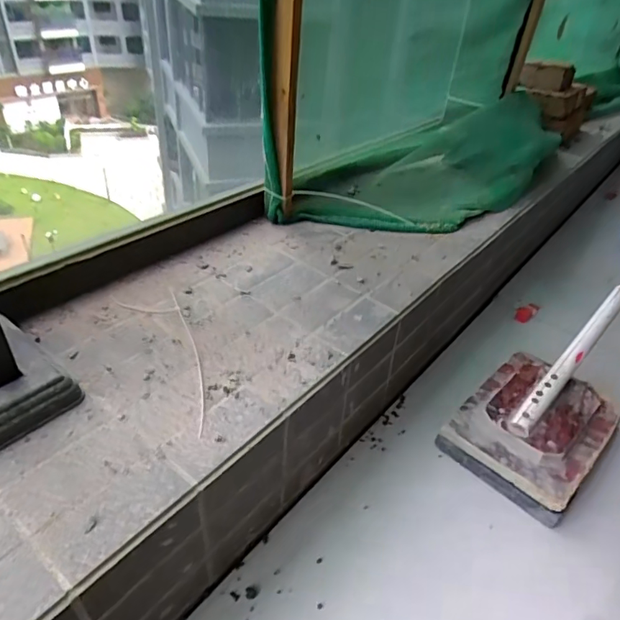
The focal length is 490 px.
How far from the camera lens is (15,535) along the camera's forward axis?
0.322 meters

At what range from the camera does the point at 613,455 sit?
60.4 cm

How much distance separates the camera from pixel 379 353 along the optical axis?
55.5cm

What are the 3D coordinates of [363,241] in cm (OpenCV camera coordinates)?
(7.4, -9.3, 67.4)

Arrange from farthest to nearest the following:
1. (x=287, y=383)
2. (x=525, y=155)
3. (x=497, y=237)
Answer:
(x=525, y=155), (x=497, y=237), (x=287, y=383)

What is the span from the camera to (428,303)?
624 mm

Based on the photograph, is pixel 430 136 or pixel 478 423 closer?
pixel 478 423

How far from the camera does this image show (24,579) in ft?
0.988

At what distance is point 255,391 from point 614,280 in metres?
0.933

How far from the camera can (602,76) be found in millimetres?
1658

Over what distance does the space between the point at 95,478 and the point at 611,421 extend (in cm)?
61.2

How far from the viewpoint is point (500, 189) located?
0.827 metres

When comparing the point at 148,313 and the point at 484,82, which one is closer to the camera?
the point at 148,313

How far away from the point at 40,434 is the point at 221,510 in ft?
0.512

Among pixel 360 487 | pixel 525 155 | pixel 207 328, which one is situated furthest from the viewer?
pixel 525 155

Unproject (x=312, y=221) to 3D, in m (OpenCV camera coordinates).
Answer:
(0.004, -0.125, 0.700)

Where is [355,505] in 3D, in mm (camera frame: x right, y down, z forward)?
(51, 219, 537)

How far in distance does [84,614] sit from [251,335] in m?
0.269

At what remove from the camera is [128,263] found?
21.86 inches

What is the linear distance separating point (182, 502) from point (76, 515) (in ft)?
0.234

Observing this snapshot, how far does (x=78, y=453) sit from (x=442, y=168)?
0.764m

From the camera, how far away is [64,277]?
0.504 metres

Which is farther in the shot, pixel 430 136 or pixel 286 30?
pixel 430 136
